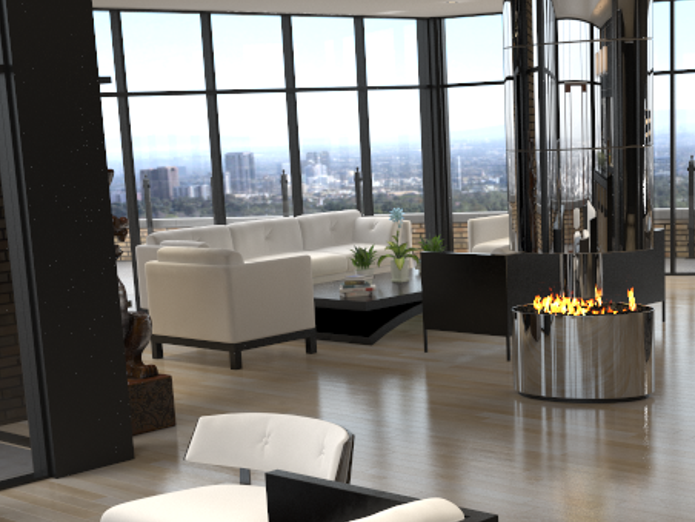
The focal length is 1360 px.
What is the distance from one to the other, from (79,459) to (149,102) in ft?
19.1

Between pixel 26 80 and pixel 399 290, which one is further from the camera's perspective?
pixel 399 290

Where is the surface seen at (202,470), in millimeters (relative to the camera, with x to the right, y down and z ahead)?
(-745, 1070, 6905)

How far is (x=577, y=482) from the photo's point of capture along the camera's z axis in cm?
627

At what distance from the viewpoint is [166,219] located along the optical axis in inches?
489

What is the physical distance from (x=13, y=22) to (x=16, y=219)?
3.05ft

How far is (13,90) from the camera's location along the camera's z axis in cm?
672

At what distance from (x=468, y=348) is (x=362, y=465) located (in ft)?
11.4

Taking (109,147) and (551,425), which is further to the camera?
(109,147)

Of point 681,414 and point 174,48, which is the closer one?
point 681,414

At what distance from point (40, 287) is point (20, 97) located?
911 mm

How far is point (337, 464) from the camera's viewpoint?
175 inches

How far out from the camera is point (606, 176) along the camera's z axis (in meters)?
7.83

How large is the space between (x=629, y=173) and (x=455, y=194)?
7109 mm

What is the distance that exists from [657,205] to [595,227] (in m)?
6.44

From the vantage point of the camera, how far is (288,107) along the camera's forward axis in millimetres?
13432

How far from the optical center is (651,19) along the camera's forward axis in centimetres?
785

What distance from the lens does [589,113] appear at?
7810 millimetres

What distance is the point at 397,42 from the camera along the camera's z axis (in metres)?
14.5

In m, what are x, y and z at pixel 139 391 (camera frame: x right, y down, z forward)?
(-1.20, 0.75, 7.82)

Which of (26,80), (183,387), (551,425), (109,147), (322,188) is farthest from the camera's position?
(322,188)

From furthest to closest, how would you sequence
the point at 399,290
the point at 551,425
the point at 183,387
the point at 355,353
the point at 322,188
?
the point at 322,188 → the point at 399,290 → the point at 355,353 → the point at 183,387 → the point at 551,425

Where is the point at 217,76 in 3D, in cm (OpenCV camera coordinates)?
(-118, -167, 1281)
